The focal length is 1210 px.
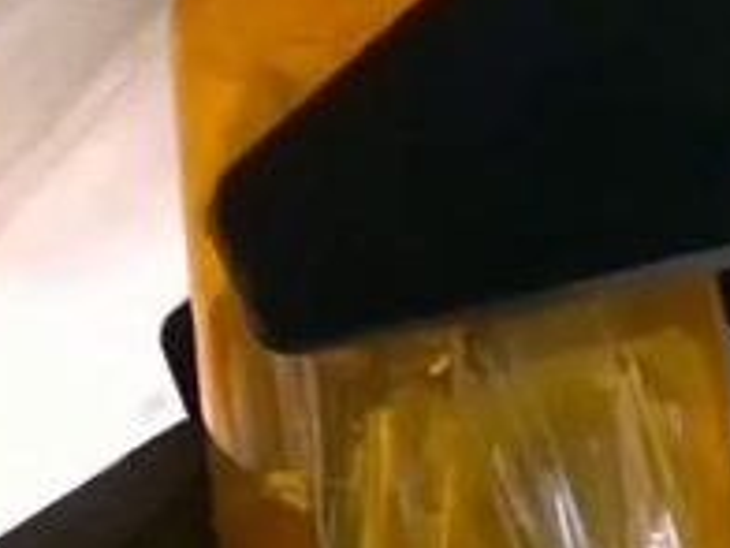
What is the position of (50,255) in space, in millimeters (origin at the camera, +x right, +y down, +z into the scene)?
(-80, -5, 317)

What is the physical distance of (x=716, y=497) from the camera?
0.275 feet

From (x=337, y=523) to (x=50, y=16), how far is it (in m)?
0.222

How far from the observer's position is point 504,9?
69 millimetres

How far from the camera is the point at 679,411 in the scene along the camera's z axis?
0.083 m

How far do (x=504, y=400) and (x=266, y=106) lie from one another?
26 mm

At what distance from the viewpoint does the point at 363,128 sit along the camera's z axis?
0.231 feet

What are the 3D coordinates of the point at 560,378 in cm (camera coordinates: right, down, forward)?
(1.3, 0.7, 8.1)

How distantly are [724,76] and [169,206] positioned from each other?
282 mm

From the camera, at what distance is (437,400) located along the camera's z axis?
0.262 ft

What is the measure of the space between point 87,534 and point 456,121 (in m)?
0.037

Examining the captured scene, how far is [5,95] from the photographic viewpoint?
0.924 ft

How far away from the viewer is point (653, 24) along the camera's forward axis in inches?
2.70

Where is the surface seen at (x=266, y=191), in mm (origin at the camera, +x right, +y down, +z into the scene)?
(-6, -5, 73)

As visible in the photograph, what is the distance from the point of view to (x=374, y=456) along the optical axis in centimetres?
8.0

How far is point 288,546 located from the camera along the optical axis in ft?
0.274

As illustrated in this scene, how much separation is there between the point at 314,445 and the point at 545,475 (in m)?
0.016

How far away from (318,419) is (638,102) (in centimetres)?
3.0
